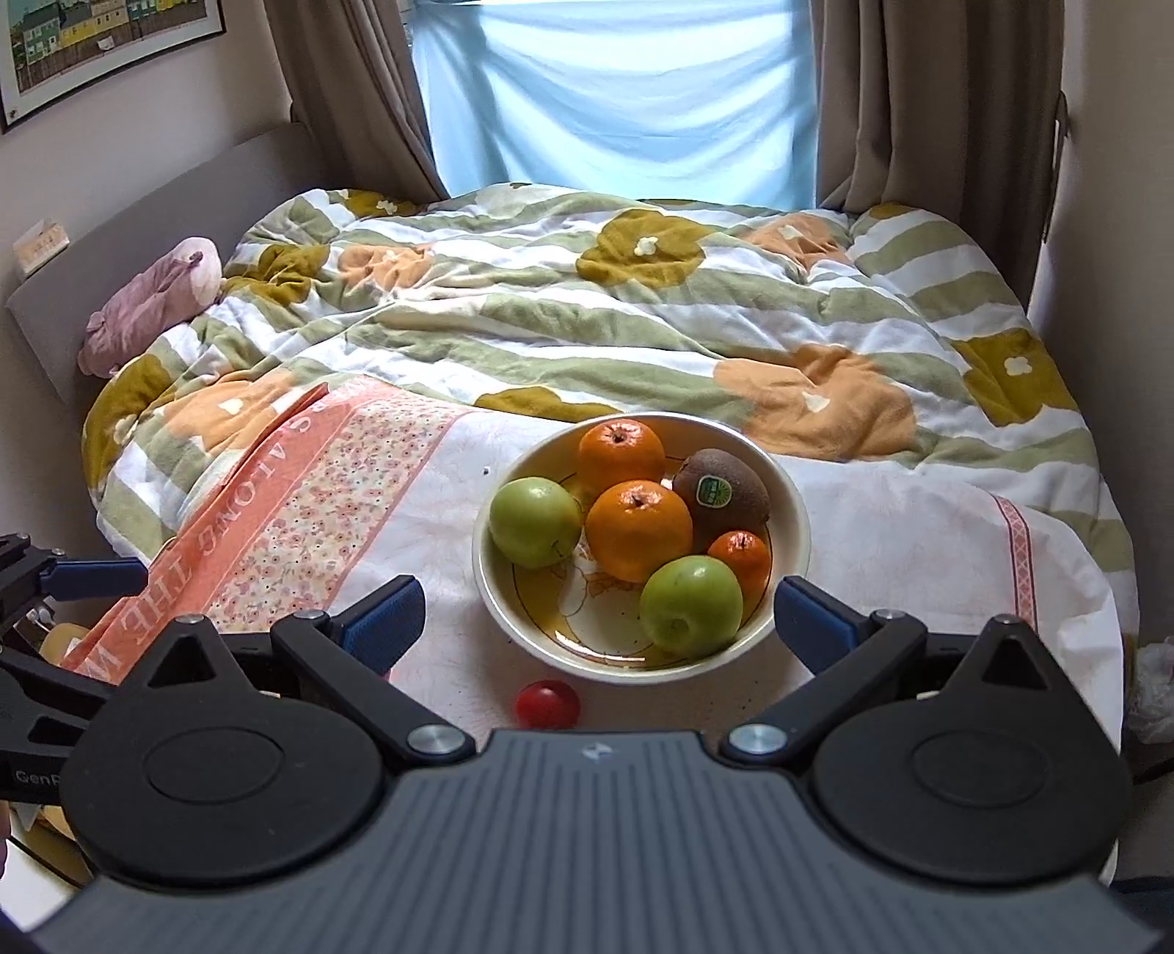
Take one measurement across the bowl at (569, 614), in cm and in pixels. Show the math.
Actual size ≈ 19.4 cm
Edges: (472, 548), (809, 548)
Apparent size = 809 − 472 = 337 px
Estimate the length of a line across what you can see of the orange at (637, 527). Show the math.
Actual size ≈ 5.9 cm
Edges: (593, 556), (682, 499)
Apparent size = √((682 − 593)² + (556 − 499)²) = 106 px
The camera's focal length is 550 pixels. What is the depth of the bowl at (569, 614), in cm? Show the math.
Depth = focal length × actual size ÷ apparent size = 550 × 19.4 ÷ 337 = 31.7 cm
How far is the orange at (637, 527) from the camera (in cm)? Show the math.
Depth = focal length × actual size ÷ apparent size = 550 × 5.9 ÷ 106 = 30.6 cm
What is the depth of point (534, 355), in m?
0.844
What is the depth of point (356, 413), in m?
0.480
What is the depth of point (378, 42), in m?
1.134
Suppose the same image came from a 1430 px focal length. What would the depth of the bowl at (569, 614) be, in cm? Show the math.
Depth = focal length × actual size ÷ apparent size = 1430 × 19.4 ÷ 337 = 82.3 cm
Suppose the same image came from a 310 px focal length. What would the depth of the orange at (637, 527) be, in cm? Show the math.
Depth = focal length × actual size ÷ apparent size = 310 × 5.9 ÷ 106 = 17.3 cm
